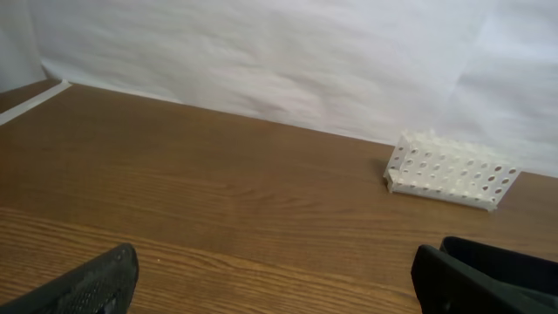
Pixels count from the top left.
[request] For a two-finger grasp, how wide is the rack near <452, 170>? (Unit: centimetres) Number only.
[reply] 10.0
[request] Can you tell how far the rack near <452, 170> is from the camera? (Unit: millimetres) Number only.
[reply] 451
